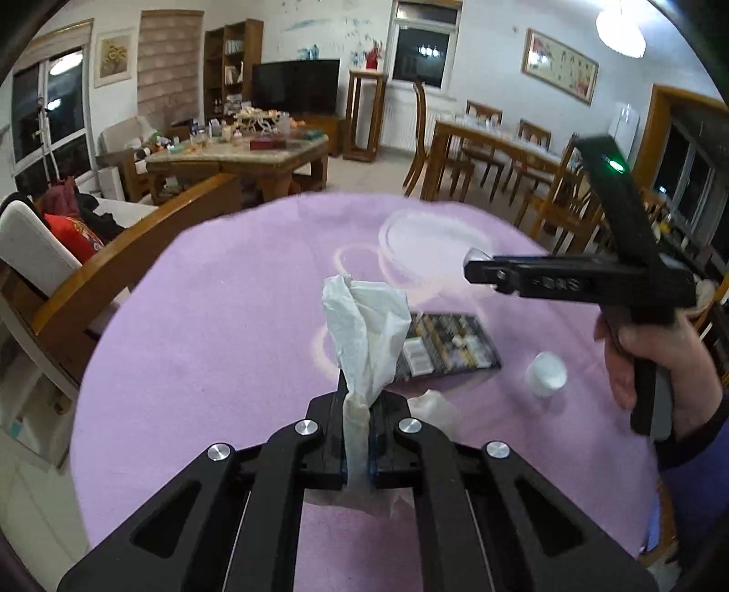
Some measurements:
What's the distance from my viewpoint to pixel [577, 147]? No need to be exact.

The distance from the camera to pixel [577, 147] is 108 cm.

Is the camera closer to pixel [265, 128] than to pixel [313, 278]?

No

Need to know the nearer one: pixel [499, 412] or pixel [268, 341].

The nearer to the camera, of pixel [499, 412] and pixel [268, 341], is pixel [499, 412].

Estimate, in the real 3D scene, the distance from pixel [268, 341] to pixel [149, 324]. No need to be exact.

Measured point to point, pixel [268, 341] and pixel [149, 324] are 12 cm apart.

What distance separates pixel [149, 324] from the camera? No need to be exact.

Pixel [149, 324] sits 20 cm from the camera.

